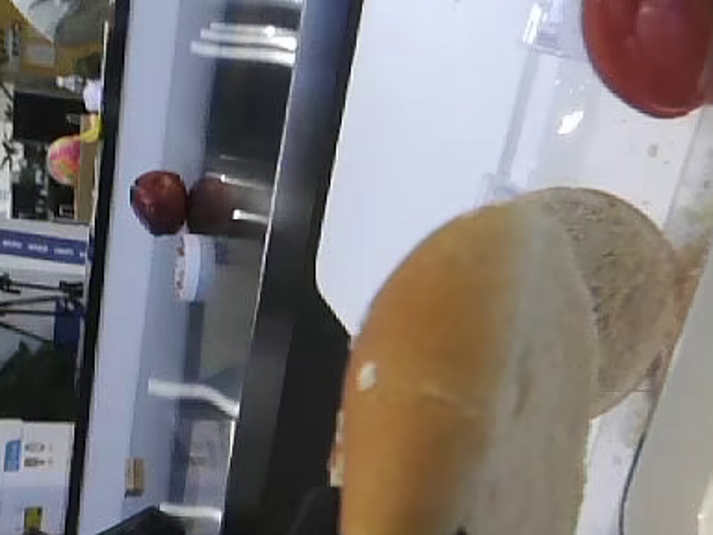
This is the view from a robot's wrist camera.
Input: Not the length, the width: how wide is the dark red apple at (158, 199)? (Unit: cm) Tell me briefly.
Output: Roughly 7.1 cm.
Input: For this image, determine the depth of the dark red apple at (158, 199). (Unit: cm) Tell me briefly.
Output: Close to 118.4 cm.
